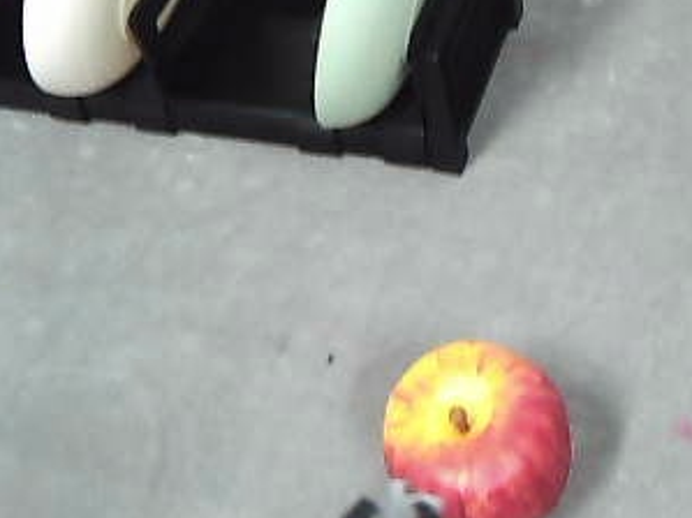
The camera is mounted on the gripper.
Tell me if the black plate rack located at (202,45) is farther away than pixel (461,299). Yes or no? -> Yes.
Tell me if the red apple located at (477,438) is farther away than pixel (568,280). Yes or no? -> No.
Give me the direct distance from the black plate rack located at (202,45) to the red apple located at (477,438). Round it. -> 32 cm.
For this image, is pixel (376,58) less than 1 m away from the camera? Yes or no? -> Yes.
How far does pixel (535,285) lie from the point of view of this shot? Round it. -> 47 cm.
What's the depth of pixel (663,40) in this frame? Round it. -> 54 cm.
